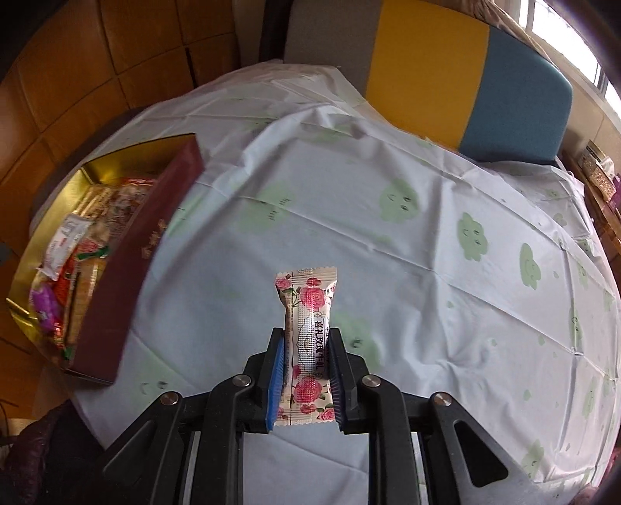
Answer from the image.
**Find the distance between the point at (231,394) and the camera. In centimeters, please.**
around 6.9 centimeters

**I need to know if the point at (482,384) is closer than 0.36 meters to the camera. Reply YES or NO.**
YES

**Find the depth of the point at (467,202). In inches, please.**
around 9.5 inches

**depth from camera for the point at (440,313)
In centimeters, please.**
around 17.6 centimeters

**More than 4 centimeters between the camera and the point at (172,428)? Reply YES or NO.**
YES

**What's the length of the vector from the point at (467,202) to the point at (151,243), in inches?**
around 13.9 inches

